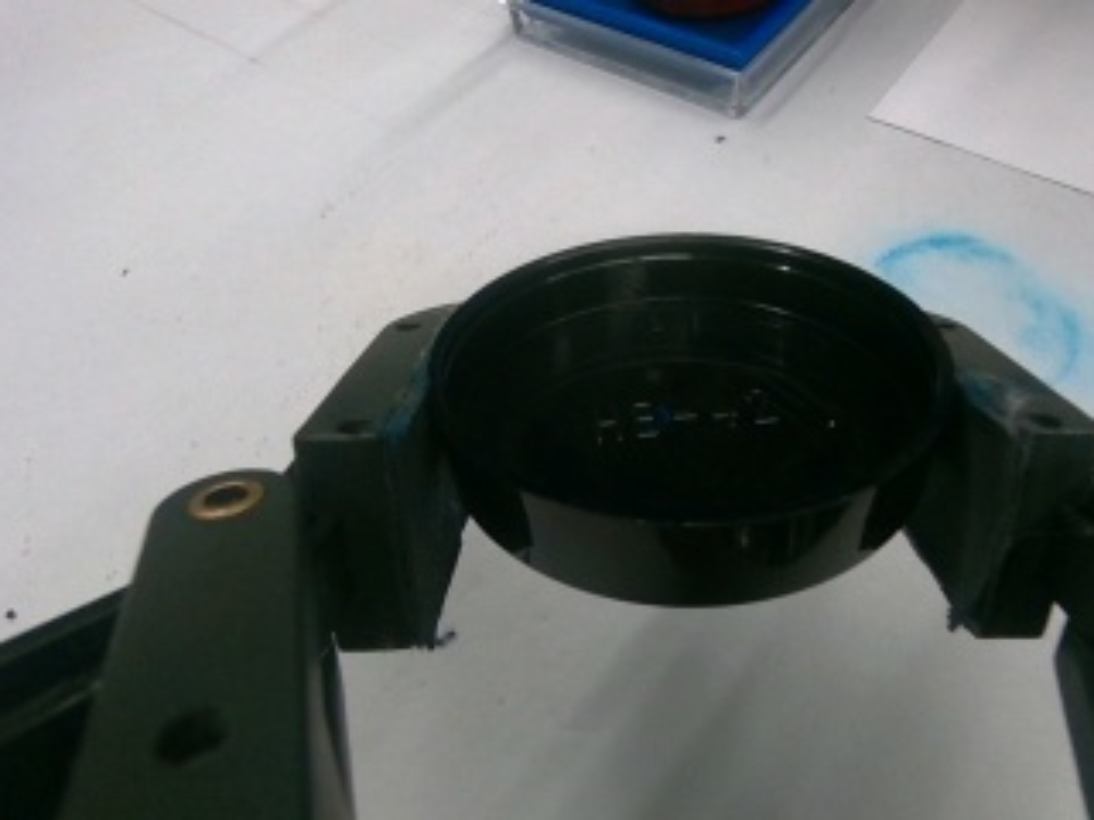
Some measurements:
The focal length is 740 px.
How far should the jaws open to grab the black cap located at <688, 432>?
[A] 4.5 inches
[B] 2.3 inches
[B] 2.3 inches
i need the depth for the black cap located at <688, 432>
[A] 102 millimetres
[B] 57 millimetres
[A] 102 millimetres
